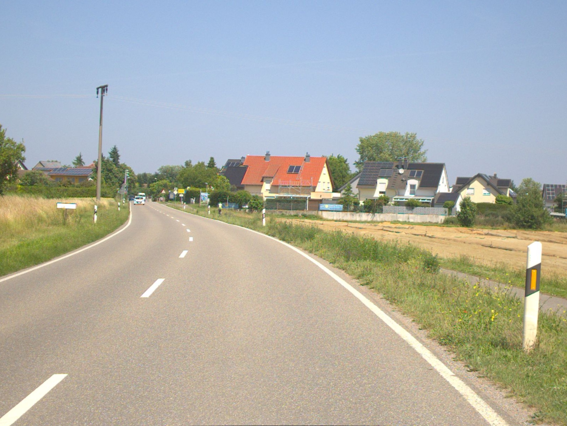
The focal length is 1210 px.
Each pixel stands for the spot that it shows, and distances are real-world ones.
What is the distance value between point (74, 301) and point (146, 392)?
843 centimetres

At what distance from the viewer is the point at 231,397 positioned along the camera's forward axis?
9.14 metres

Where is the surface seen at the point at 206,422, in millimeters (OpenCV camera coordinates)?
(-531, 1427, 8326)

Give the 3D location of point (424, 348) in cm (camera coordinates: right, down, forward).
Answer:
(141, 135, 1217)

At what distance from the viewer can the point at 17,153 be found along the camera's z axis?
74.0 metres

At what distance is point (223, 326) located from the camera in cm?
1433

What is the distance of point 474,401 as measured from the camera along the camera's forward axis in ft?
29.8

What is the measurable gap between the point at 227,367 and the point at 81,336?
285cm

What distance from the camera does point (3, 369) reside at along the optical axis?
10.9 m

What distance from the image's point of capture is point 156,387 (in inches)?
387

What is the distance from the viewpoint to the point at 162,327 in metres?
14.3

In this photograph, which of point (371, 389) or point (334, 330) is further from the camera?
point (334, 330)

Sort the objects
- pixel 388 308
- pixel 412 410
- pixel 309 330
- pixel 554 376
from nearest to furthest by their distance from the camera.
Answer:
pixel 412 410 < pixel 554 376 < pixel 309 330 < pixel 388 308

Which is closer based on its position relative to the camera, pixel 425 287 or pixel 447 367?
pixel 447 367

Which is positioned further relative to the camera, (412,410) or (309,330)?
(309,330)

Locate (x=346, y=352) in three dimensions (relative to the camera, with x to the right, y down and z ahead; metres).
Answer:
(0.61, 1.35, 11.87)

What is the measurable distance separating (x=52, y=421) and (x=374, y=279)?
13.6m

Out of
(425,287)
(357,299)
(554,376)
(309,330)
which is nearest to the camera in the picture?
(554,376)

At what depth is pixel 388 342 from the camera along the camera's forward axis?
41.6 ft

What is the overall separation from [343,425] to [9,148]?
70525 mm

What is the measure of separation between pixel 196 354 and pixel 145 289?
27.5ft

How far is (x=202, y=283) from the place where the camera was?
69.2ft

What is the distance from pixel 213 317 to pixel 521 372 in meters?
5.86
